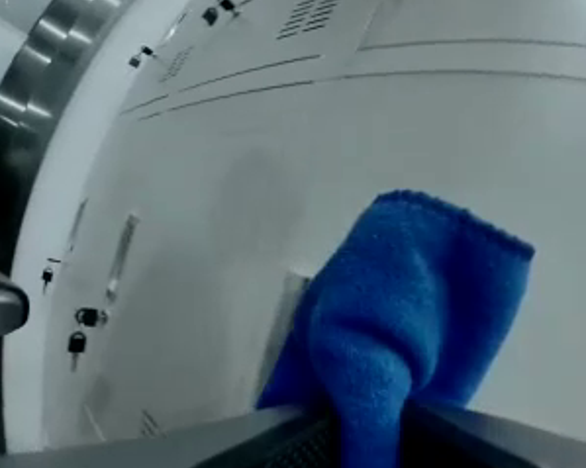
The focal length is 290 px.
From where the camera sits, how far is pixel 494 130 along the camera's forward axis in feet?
0.425

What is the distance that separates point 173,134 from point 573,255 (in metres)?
0.409

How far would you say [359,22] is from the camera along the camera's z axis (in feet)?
0.745

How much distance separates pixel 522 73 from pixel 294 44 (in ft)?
0.708

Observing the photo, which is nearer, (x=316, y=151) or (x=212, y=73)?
(x=316, y=151)

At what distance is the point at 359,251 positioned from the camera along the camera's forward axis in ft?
0.314

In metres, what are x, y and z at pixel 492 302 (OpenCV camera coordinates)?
(0.065, 0.023, 0.081)

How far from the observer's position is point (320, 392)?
0.095 meters

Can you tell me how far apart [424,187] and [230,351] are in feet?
0.538

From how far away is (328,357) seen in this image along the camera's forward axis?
88 mm

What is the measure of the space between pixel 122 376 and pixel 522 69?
17.22 inches

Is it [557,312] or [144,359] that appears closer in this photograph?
[557,312]

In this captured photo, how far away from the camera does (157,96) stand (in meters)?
0.469

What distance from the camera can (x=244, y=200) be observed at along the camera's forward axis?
23.5cm

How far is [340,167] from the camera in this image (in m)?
0.186

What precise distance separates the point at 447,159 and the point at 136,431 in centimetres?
35.8

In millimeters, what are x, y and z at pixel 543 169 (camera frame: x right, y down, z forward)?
(118, -34, 108)

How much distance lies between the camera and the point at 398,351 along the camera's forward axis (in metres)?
0.084

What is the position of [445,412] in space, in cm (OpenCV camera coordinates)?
(4.5, 5.7, 7.5)

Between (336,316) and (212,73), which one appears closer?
(336,316)

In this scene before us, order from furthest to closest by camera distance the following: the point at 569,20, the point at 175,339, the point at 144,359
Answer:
the point at 144,359, the point at 175,339, the point at 569,20

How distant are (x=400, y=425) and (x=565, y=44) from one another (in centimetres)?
22.5

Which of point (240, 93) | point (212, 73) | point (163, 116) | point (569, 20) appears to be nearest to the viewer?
point (569, 20)
